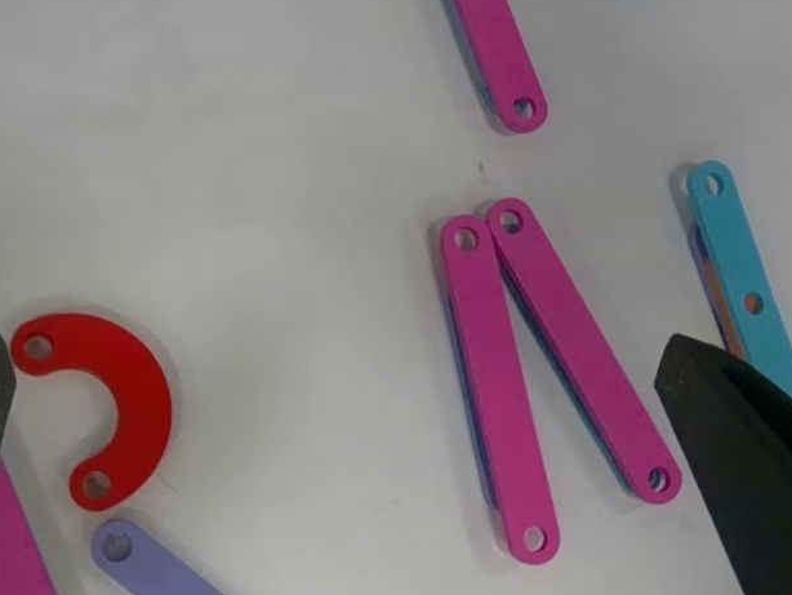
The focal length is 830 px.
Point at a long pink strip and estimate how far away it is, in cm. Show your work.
Location: (483, 324)
Edges: (458, 217), (537, 563)
Apparent span = sqrt((537 - 458)**2 + (563 - 217)**2) = 355 px
Physical span ~ 13.0 cm
Distance from the camera = focal length * physical span / apparent span = 830 * 13.0 / 355 = 30.4 cm
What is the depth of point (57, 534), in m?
0.279
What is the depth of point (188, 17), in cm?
31.0
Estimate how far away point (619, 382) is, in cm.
31.3
